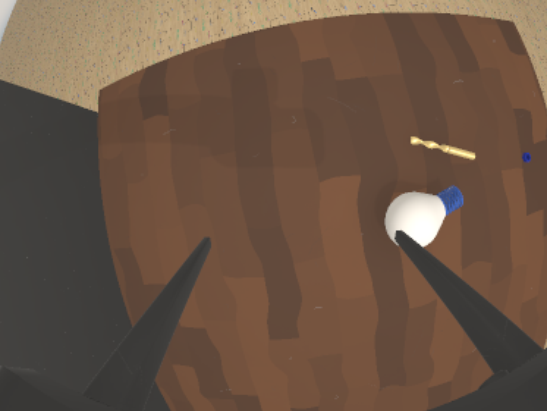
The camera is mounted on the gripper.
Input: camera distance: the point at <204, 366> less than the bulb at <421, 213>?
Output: no
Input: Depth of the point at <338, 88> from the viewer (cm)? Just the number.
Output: 26.5
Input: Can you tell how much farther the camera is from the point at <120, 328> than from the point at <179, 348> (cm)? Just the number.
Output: 8.0
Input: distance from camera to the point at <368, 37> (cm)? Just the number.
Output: 25.3
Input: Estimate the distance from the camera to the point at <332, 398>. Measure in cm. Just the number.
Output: 29.3
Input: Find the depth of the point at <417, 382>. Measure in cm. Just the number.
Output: 27.2
